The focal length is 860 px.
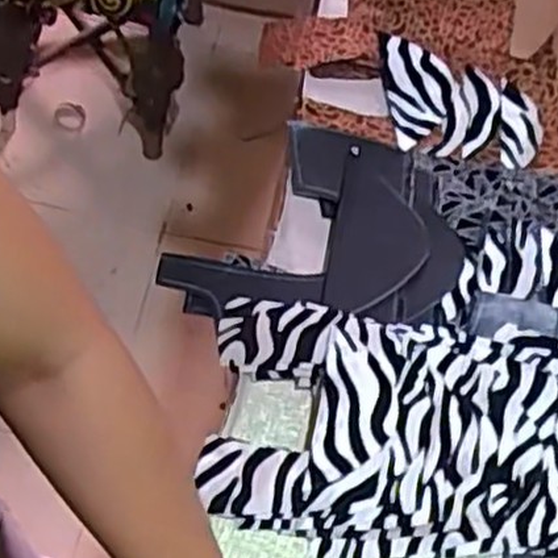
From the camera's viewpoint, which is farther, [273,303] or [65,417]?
[273,303]

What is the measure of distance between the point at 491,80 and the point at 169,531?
494 millimetres

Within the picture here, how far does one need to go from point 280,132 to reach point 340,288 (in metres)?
1.070

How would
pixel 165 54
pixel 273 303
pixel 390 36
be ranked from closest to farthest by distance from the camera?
pixel 273 303 < pixel 390 36 < pixel 165 54

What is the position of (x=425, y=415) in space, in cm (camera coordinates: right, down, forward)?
(9.8, 9.2, 57.6)

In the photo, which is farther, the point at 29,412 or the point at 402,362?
the point at 402,362

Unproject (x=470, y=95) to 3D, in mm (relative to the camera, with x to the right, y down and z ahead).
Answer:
(153, -145, 723)

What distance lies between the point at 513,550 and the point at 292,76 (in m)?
1.251

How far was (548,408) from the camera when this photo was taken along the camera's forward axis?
59.0 centimetres

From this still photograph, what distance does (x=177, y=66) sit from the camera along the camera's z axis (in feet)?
4.630

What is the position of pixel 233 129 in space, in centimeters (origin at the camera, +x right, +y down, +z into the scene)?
(-8.6, -27.4, 164.2)

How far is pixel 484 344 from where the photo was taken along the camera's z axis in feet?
1.993

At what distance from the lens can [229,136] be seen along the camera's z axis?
1637mm

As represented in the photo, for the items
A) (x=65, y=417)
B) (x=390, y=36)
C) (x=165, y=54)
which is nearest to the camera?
(x=65, y=417)

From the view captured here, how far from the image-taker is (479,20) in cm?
77.0

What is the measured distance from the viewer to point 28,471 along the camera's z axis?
125.4 cm

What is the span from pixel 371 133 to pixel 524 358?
22.1 centimetres

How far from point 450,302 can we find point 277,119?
1085 mm

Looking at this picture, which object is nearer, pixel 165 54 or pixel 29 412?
pixel 29 412

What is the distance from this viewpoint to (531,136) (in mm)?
716

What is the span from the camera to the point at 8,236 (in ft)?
1.023

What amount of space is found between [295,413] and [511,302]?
0.175 metres

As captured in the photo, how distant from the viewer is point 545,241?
663 millimetres
